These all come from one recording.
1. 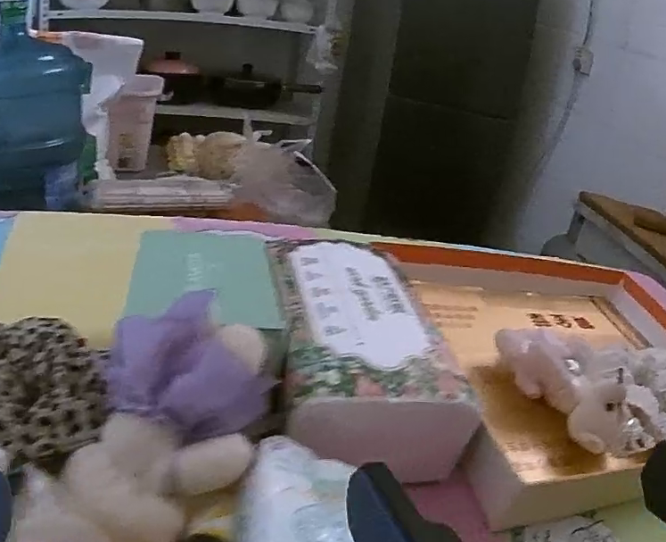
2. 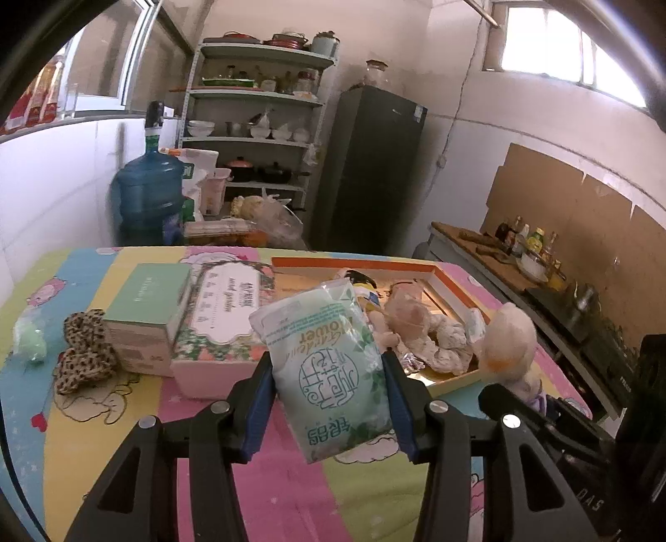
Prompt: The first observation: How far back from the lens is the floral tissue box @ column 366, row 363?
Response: About 22.3 centimetres

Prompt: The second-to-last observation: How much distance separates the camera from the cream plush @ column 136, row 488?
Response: About 16.8 centimetres

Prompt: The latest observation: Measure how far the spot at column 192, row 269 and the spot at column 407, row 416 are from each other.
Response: About 22.8 centimetres

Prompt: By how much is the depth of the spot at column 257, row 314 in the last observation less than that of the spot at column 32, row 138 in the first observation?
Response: 69.3 centimetres

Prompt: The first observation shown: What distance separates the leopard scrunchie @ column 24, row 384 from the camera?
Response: About 21.4 centimetres

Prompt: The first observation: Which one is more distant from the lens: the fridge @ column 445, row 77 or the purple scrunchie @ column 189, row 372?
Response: The fridge

